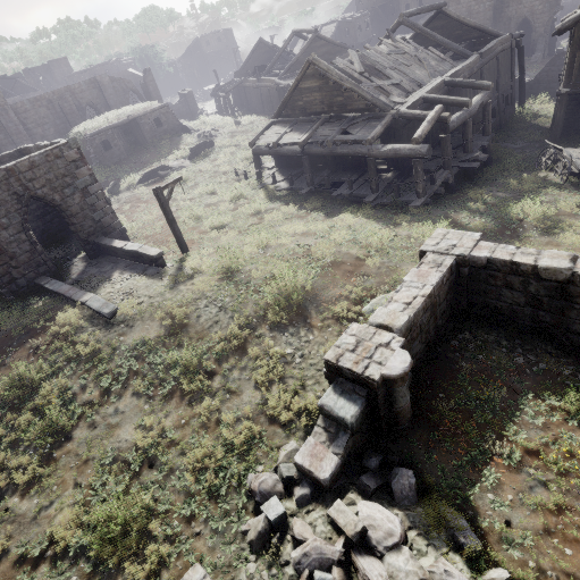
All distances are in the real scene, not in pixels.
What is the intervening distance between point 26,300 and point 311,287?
11.9m

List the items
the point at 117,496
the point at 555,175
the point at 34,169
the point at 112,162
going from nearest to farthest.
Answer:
the point at 117,496 → the point at 34,169 → the point at 555,175 → the point at 112,162

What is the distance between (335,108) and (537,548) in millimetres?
19534

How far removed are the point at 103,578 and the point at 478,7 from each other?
5394cm

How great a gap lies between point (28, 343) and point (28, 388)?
2.07m

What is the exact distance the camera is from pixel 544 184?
55.5 feet

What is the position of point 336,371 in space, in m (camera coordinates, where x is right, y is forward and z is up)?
(0.97, 8.05, -1.73)

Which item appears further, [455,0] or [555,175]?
[455,0]

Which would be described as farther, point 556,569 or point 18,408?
point 18,408

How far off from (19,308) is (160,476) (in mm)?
9842

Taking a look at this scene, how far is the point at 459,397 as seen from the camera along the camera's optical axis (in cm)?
900

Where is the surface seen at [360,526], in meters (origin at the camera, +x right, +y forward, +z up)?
(1.14, 6.47, -3.90)

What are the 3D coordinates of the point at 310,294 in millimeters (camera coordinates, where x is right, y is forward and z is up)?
(660, 12624, -113)

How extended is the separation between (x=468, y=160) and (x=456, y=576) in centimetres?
1696

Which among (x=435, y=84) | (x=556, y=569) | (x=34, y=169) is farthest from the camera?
(x=435, y=84)

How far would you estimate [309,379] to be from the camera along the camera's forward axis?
33.0 ft

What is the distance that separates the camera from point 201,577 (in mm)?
6265

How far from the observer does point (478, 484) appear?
743cm

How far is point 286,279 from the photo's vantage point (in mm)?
12442

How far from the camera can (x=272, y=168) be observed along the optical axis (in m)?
25.3

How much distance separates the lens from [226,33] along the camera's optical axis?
69.7 metres

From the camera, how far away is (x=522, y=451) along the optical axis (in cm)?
789

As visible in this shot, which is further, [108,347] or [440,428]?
[108,347]
